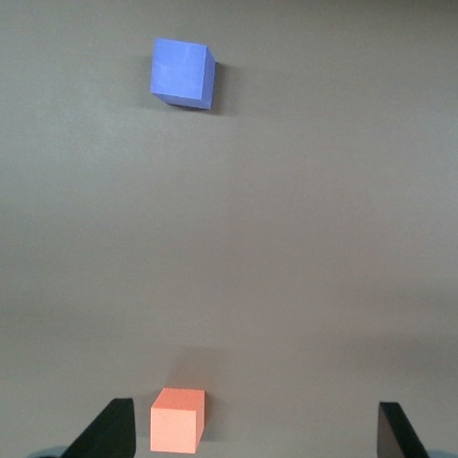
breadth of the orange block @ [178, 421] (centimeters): 7.4
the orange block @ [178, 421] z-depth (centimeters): 54.6
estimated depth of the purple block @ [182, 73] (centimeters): 47.1
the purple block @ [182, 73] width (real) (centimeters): 7.4
